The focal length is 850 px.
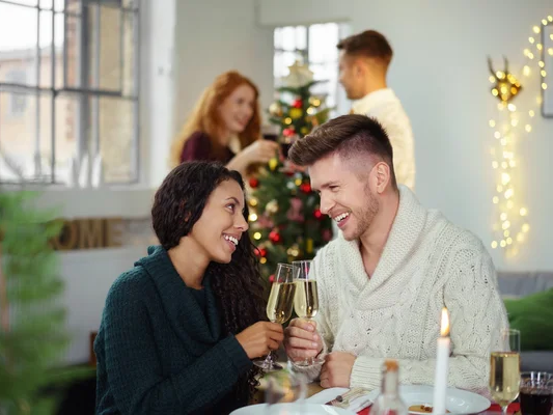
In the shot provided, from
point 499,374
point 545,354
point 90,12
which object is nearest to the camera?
point 499,374

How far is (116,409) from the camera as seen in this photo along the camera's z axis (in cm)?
188

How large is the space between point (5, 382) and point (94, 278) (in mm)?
4374

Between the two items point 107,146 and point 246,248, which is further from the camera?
point 107,146

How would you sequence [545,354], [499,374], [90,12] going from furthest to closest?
[90,12] → [545,354] → [499,374]

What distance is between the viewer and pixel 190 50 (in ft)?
18.8

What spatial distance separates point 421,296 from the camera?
2.17 metres

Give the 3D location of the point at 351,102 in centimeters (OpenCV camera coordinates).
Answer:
(57, -81, 652)

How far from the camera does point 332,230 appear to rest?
5403 millimetres

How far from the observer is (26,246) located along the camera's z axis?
0.67 m

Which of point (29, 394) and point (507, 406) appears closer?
point (29, 394)

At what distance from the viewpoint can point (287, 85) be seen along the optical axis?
549 cm

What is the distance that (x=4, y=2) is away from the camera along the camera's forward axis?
15.7 ft

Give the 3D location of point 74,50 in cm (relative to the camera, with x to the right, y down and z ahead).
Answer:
(-124, -96, 519)

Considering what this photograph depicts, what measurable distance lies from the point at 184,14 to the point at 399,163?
7.99ft

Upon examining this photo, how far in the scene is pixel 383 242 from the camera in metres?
2.32

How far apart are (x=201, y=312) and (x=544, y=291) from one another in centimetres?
334

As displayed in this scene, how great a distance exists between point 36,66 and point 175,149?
0.99 m

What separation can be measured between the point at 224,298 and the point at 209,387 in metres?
0.38

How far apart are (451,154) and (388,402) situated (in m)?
4.90

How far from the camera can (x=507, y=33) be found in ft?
18.4

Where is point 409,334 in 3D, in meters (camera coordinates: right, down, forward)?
(0.34, 0.32, 2.16)

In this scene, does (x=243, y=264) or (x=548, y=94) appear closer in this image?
(x=243, y=264)
